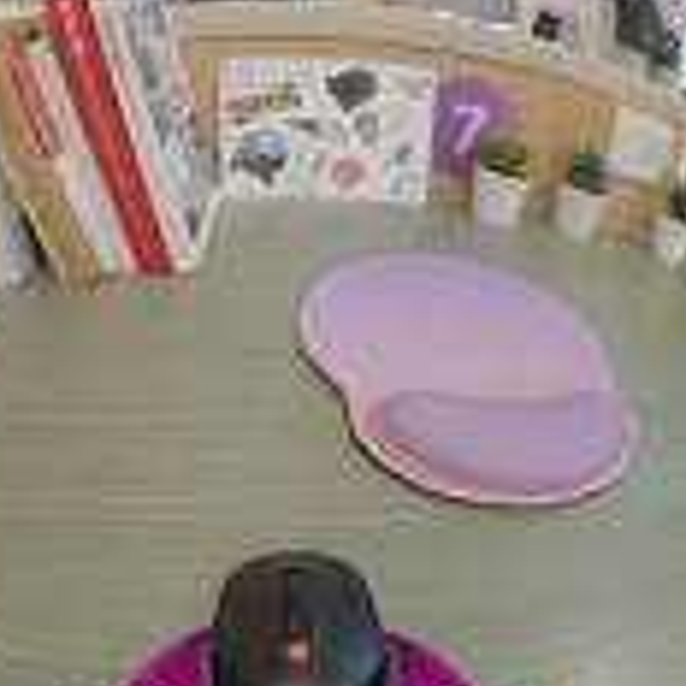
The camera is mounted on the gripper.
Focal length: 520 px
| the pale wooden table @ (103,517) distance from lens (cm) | 22.3 |
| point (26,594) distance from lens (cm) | 18.3 |
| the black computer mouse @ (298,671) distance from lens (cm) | 10.3 |
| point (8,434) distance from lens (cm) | 25.5 |
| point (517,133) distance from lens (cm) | 51.9 |
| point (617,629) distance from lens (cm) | 19.6 |
